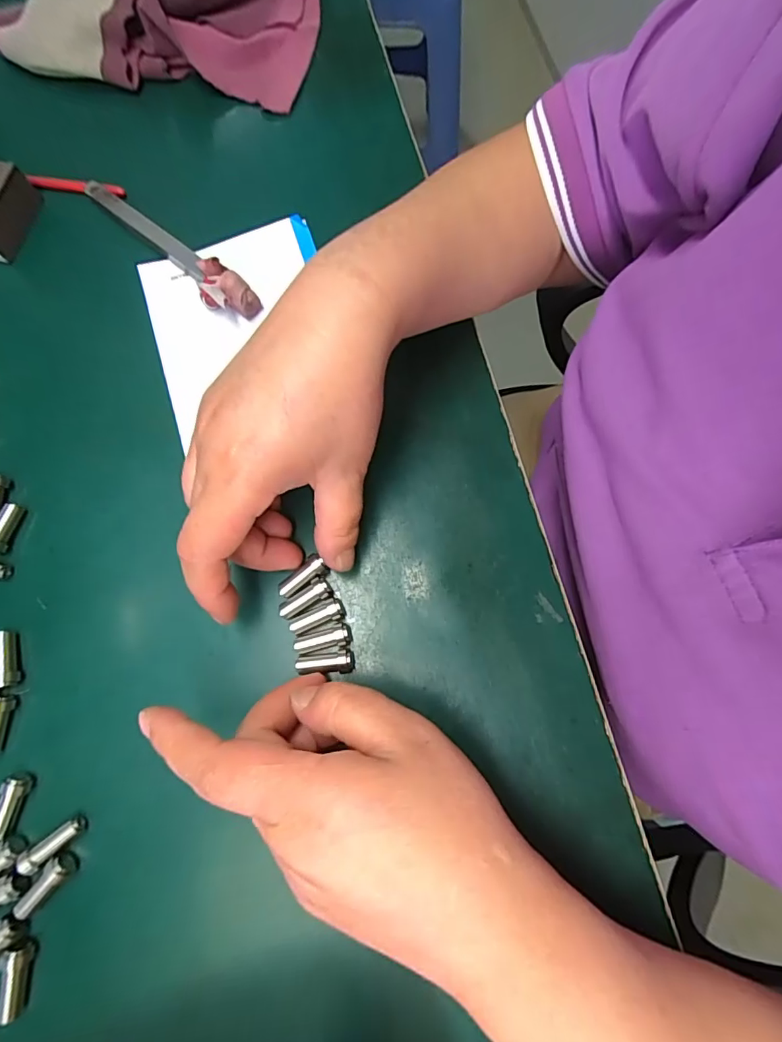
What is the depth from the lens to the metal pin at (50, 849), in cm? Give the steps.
Edge pixels: (17, 873), (84, 816)
True size parallel to the image plane: about 3.9 cm
Size in pixels = sqrt((84 - 17)^2 + (873 - 816)^2) = 88 px
Focal length: about 490 px
Distance = focal length * true size / size in pixels = 490 * 3.9 / 88 = 21.7 cm
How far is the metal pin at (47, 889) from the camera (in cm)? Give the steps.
Edge pixels: (75, 854), (12, 917)
True size parallel to the image plane: about 3.8 cm
Size in pixels = sqrt((75 - 12)^2 + (917 - 854)^2) = 89 px
Distance = focal length * true size / size in pixels = 490 * 3.8 / 89 = 20.9 cm
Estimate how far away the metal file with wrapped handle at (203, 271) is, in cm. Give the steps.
Edge pixels: (102, 185), (251, 320)
True size parallel to the image plane: about 12.1 cm
Size in pixels = sqrt((251 - 102)^2 + (320 - 185)^2) = 201 px
Distance = focal length * true size / size in pixels = 490 * 12.1 / 201 = 29.5 cm
